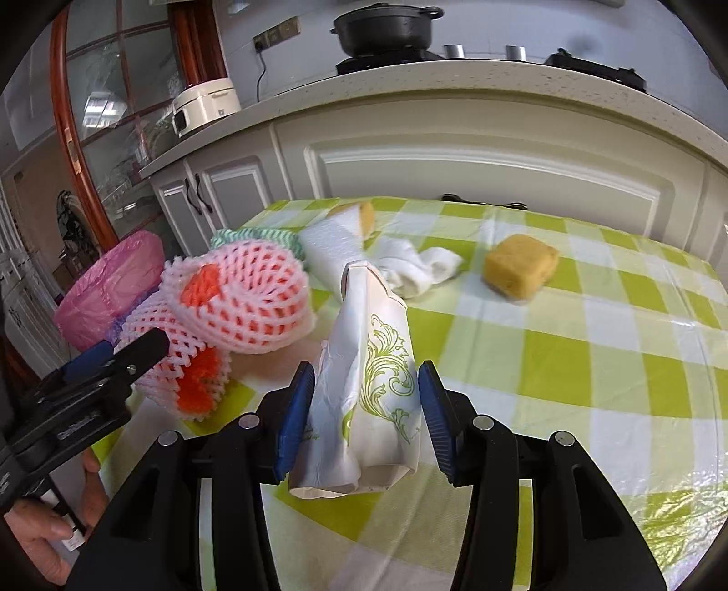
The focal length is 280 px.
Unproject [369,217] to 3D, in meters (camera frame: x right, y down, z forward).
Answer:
(0.003, -0.098, 0.323)

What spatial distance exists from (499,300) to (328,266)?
5.63 inches

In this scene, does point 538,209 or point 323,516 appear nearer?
point 323,516

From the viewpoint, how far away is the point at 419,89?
0.908 ft

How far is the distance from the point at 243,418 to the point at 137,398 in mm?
230

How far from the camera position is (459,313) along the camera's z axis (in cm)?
21.2

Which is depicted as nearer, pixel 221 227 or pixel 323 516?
pixel 323 516

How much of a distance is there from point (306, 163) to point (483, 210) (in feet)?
1.062

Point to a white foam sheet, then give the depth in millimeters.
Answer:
(331, 245), 226 millimeters

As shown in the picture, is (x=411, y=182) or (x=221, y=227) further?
(x=221, y=227)

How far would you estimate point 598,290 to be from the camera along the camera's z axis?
0.645ft

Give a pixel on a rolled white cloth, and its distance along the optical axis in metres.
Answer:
(419, 268), 0.210 metres

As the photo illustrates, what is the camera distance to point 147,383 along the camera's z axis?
5.20 inches

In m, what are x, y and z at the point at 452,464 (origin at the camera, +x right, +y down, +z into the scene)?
(0.024, 0.046, 0.066)

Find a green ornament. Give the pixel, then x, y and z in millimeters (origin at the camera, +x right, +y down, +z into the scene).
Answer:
(373, 363), at (3, 23, 101)

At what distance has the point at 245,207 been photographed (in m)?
0.631

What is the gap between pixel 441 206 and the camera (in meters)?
0.361

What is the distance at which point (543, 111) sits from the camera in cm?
23.6

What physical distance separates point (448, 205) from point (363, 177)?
16.0 cm

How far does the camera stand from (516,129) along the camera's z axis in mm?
275
